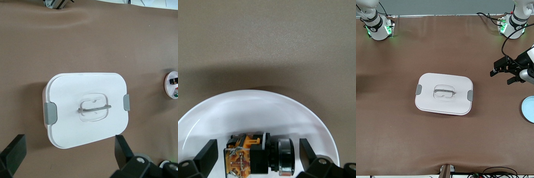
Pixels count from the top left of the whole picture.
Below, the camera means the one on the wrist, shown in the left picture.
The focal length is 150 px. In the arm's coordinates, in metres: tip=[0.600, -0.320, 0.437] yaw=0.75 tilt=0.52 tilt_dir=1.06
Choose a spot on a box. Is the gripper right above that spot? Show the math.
Box: pixel (86, 108)
Spot straight below the gripper: (19, 111)
Error right in the picture ≈ 0.190 m
Error up in the picture ≈ 0.010 m
Picture right, in the arm's axes = (cos(yaw), sin(yaw)) = (cos(0.75), sin(0.75)) = (0.732, 0.682)
Picture up, in the arm's axes = (-sin(yaw), cos(yaw)) = (-0.682, 0.732)
Move = error right × picture right + error up × picture up = 0.190 × (0.732, 0.682) + 0.010 × (-0.682, 0.732) = (0.132, 0.137) m
Target = tip + move = (0.600, -0.320) + (0.132, 0.137) = (0.732, -0.183) m
Distance to move = √(0.132² + 0.137²) = 0.190 m
Lined up (within 0.02 m)? 0.190 ≥ 0.02, so no
